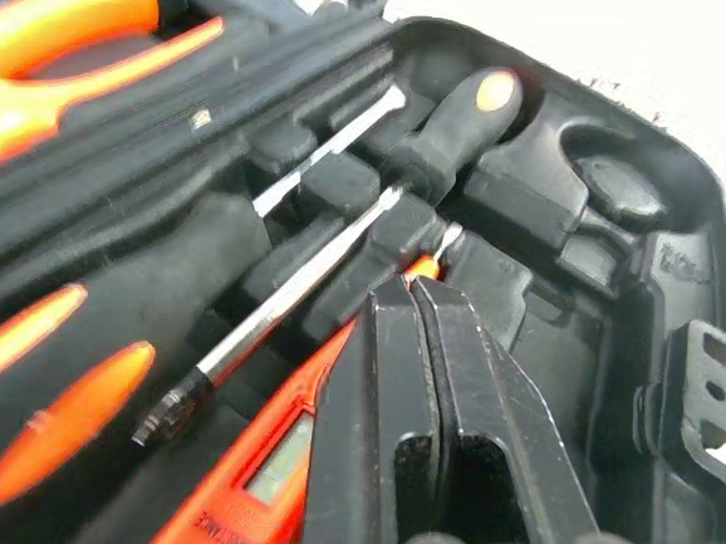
farther object (the spot at (719, 537) | the spot at (639, 199)): the spot at (639, 199)
distance the spot at (487, 221) to the spot at (607, 393): 2.4 inches
further back: the spot at (487, 221) or the spot at (255, 225): the spot at (487, 221)
the spot at (559, 297) distance from lens: 5.9 inches
lens-to-spot at (613, 196) distance: 6.8 inches
the spot at (559, 297) to the spot at (255, 225) straight line: 3.7 inches
the spot at (607, 393) z-depth: 5.1 inches
